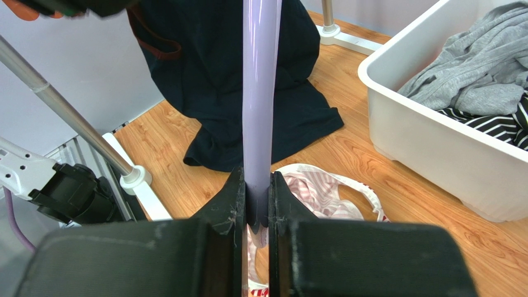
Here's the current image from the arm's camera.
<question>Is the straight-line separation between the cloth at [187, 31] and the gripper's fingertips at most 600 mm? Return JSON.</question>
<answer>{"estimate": true}</answer>
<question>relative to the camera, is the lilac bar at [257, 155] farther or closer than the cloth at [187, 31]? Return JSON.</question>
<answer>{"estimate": "closer"}</answer>
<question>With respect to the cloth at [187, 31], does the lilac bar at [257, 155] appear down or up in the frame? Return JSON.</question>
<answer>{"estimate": "down"}</answer>
